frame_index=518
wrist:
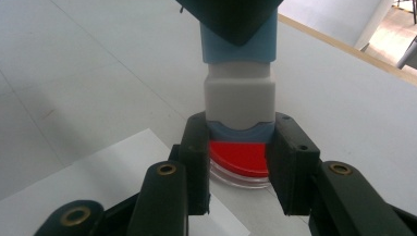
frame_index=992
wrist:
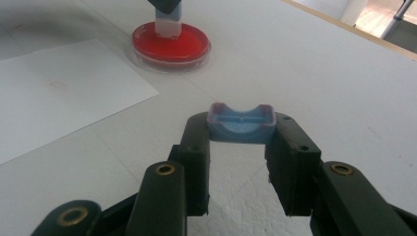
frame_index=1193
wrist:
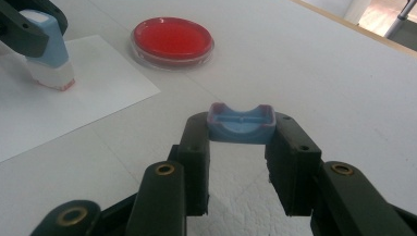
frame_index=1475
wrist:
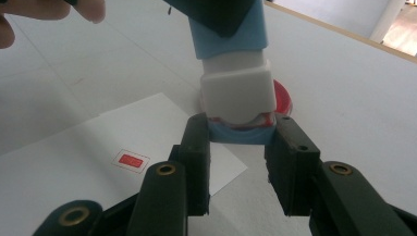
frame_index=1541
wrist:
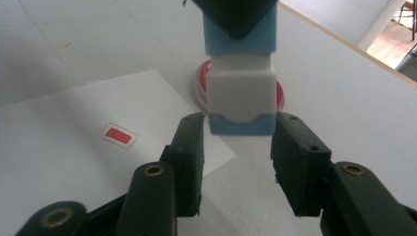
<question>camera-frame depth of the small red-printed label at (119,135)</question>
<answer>15.4 cm</answer>
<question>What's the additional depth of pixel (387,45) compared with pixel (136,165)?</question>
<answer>235.0 cm</answer>
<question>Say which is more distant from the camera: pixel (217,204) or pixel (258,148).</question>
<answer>Pixel (258,148)</answer>
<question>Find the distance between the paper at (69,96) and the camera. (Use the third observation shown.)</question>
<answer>17.6 cm</answer>
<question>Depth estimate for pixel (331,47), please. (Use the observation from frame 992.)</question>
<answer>31.2 cm</answer>
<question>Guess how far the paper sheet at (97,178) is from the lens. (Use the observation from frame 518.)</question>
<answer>15.1 cm</answer>
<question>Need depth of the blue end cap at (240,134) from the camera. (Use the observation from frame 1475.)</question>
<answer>8.6 cm</answer>
